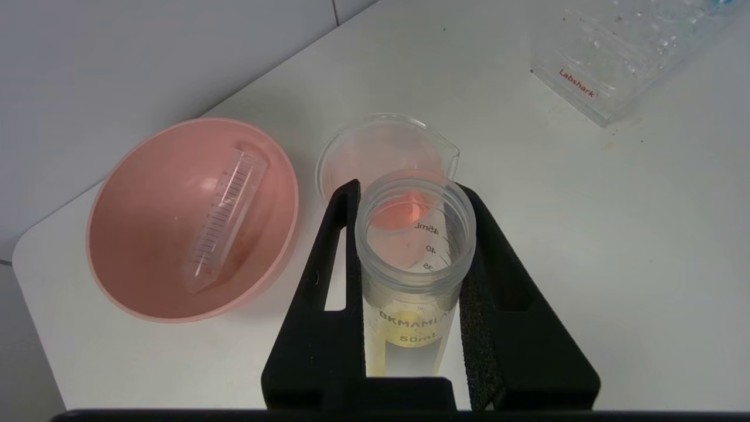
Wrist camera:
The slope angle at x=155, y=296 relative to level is 74 deg.
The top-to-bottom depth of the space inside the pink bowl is 70 mm.
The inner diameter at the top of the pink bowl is 142 mm.
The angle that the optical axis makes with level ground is 69 deg.
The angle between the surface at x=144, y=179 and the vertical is 21 deg.
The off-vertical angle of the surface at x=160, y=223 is 30 deg.
